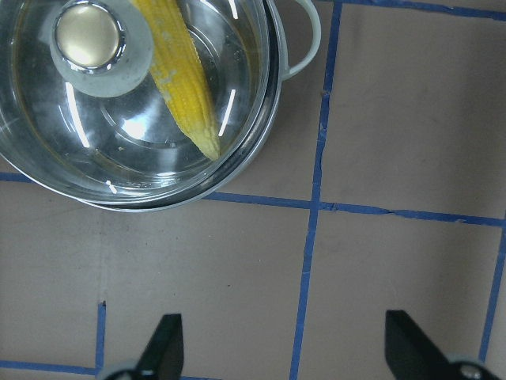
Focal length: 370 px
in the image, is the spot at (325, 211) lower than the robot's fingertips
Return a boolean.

false

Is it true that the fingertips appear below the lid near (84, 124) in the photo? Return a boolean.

true

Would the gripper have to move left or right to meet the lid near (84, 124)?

left

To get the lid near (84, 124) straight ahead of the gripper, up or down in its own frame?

up

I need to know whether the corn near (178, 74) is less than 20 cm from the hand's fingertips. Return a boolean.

false

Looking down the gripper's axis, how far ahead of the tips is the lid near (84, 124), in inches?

8.2

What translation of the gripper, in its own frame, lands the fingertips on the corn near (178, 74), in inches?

left 3.2, then up 5.5, then forward 7.3

